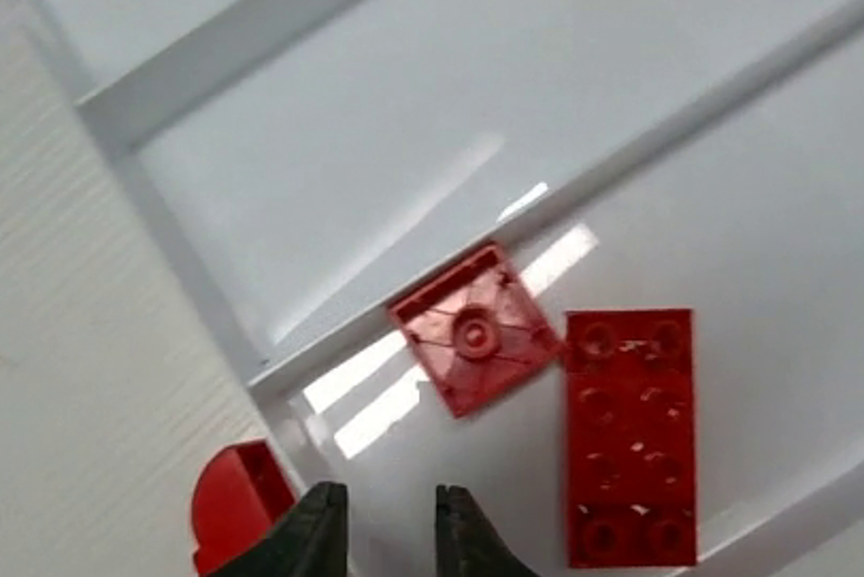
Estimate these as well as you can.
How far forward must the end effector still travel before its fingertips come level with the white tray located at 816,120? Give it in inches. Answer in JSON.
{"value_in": 4.6}

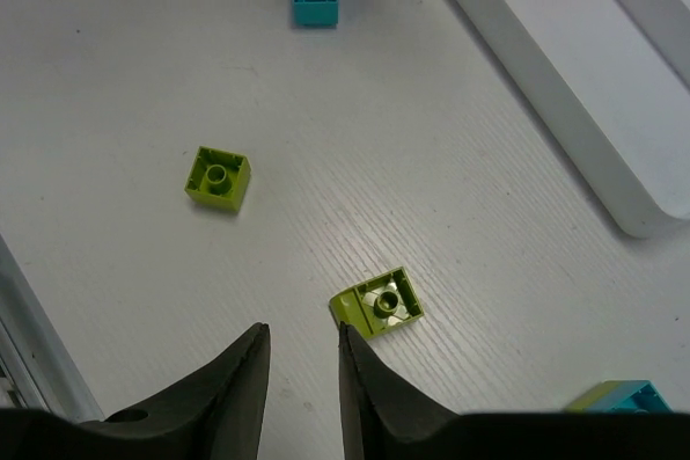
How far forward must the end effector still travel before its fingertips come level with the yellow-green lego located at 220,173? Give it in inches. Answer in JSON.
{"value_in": 6.3}

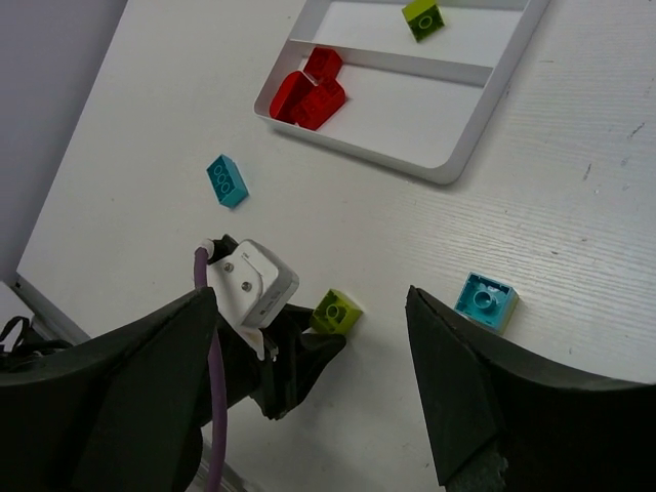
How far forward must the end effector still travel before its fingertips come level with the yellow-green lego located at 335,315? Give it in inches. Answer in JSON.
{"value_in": 4.3}

